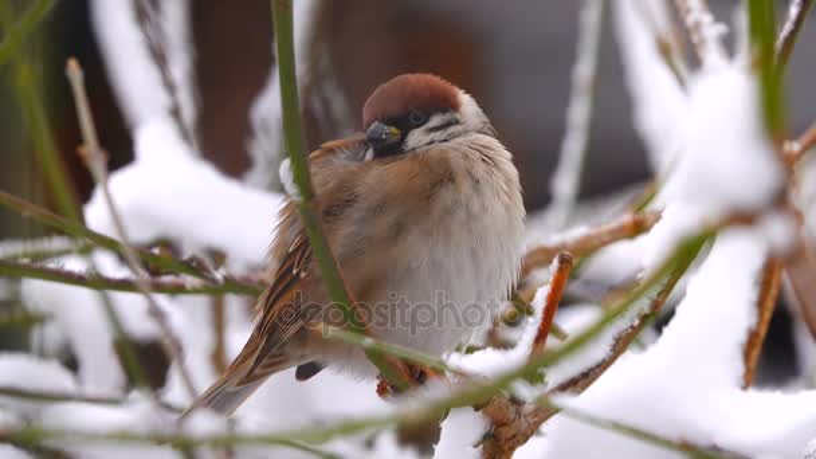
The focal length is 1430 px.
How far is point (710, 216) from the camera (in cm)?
19.9
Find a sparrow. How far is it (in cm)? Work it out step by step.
Location: (392, 240)
Edges: (231, 412), (489, 122)
Span in pixels = √((489 - 231)² + (412 - 122)²) = 388 px
Physical span ≈ 10.2 cm
Depth = focal length × physical span / span in pixels = 1430 × 10.2 / 388 = 37.6 cm
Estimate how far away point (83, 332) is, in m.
0.427
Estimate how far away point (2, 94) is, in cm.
52.2
